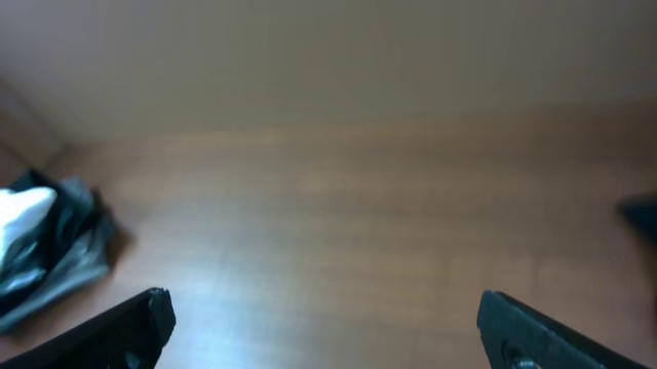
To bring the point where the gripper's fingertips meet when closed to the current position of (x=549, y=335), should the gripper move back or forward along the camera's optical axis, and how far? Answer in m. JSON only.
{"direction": "back", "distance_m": 0.028}

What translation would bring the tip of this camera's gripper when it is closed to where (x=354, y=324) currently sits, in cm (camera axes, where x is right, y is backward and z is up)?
(3.7, -32.5, -14.4)

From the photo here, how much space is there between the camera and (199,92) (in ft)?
2.26

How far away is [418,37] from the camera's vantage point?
0.51 meters

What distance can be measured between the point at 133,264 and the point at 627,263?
71.5cm

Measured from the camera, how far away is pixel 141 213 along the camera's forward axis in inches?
25.87

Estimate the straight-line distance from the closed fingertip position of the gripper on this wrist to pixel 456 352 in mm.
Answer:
351

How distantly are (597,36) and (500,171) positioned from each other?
22.4 centimetres

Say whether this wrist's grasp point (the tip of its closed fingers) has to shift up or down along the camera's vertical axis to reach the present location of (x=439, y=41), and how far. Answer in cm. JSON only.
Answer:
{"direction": "up", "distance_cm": 25.4}

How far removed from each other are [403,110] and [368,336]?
0.40 meters

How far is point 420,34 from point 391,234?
0.31 m

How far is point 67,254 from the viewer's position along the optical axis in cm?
54.8

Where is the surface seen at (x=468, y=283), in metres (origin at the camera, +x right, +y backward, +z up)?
(0.181, -0.418, -0.126)

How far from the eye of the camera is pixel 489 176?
51.4 cm

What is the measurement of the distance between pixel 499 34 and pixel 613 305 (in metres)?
0.38

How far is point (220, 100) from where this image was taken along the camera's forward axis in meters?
0.70

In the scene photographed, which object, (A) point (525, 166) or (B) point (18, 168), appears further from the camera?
(B) point (18, 168)

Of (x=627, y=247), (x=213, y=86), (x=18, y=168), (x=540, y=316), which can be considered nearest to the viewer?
(x=540, y=316)

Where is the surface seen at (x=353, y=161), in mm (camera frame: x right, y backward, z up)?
(52, -608, 40)

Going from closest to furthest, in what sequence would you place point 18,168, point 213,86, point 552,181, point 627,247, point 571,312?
point 571,312, point 627,247, point 552,181, point 213,86, point 18,168

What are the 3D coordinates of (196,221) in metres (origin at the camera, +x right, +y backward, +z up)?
(-0.234, -0.605, -0.070)

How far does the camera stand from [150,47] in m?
0.62

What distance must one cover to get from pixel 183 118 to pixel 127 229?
27.2cm

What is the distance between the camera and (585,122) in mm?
535

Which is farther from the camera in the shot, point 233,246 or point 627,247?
point 233,246

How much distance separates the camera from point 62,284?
543 millimetres
